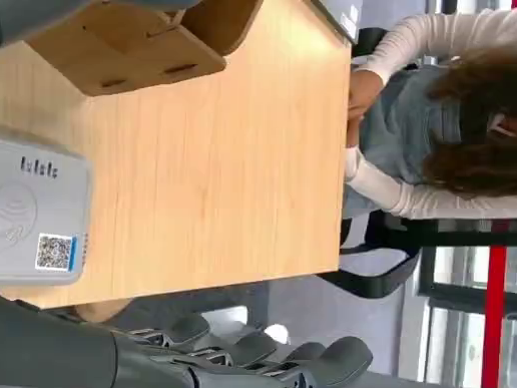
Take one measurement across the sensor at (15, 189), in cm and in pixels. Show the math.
Physical size ≈ 8.4 cm
Endpoints: (8, 283), (20, 139)
Size in the image = sqrt((20 - 8)^2 + (283 - 139)^2) = 144 px
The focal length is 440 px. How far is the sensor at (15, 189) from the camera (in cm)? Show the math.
Depth = focal length * physical size / size in the image = 440 * 8.4 / 144 = 25.7 cm
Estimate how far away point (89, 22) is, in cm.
23.4
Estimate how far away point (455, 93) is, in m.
0.830
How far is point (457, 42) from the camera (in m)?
0.845
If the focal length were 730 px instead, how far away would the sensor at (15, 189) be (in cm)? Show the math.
Depth = focal length * physical size / size in the image = 730 * 8.4 / 144 = 42.6 cm
